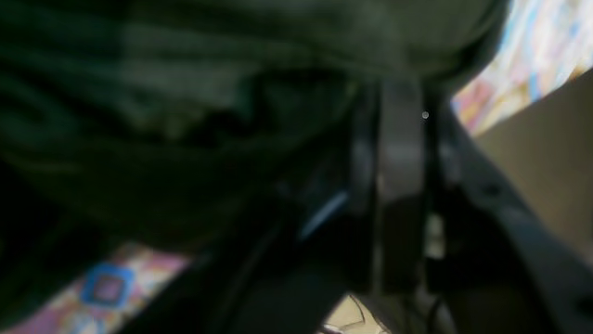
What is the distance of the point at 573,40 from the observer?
0.787 ft

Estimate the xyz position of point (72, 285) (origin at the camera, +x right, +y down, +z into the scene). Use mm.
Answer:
(-64, 34, 166)

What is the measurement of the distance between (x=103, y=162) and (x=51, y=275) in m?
0.039

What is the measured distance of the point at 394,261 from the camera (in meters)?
0.096

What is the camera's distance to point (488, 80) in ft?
0.731

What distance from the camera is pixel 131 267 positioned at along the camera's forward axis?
0.575ft

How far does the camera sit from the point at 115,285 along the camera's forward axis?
0.175 metres

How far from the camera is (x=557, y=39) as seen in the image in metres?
0.234

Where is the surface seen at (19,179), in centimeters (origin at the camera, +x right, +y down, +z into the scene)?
(-6.6, 0.3, 14.1)

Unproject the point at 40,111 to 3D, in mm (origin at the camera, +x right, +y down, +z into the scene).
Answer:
(-59, -13, 132)

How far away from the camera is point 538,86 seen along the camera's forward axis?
0.241m

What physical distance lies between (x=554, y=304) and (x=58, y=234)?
132 millimetres

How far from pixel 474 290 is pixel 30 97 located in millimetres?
109

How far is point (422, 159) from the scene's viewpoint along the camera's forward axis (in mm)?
92

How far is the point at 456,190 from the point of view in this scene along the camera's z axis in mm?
84
